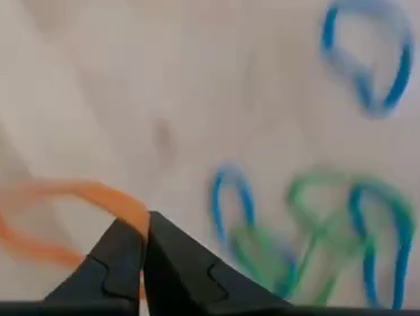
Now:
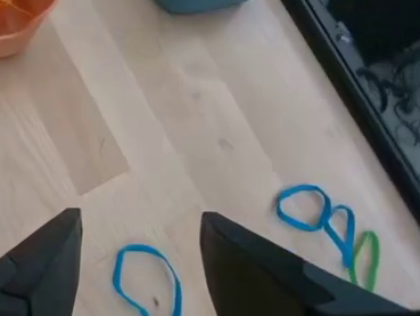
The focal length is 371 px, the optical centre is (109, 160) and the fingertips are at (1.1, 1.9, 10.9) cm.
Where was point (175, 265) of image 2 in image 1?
[410, 10]
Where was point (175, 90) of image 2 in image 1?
out of view
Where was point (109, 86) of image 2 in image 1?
out of view
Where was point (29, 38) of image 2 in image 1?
out of view
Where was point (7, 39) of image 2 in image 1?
out of view
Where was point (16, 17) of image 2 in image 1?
out of view
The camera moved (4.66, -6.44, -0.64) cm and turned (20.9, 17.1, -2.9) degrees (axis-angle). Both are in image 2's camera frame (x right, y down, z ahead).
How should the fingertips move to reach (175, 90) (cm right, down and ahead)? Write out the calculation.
Match in image 1: out of view, so can't triangulate
Depth ≈ 33.0 cm
Right of the camera = (x − centre x) × depth ÷ focal length = (175 − 109) × 33.0 ÷ 371 = 5.9 cm
Down from the camera = (y − centre y) × depth ÷ focal length = (90 − 160) × 33.0 ÷ 371 = -6.2 cm
Offset = (right, down, depth) − fingertips = (5.9, -6.2, 33.0) − (1.1, 1.9, 10.9) = (4.8, -8.1, 22.1) cm
Between the fingers? no
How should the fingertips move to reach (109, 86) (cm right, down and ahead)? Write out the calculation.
Match in image 1: out of view, so can't triangulate
Depth ≈ 30.2 cm
Right of the camera = (x − centre x) × depth ÷ focal length = (109 − 109) × 30.2 ÷ 371 = 0.0 cm
Down from the camera = (y − centre y) × depth ÷ focal length = (86 − 160) × 30.2 ÷ 371 = -6.0 cm
Offset = (right, down, depth) − fingertips = (0.0, -6.0, 30.2) − (1.1, 1.9, 10.9) = (-1.1, -7.9, 19.3) cm
Between the fingers? no
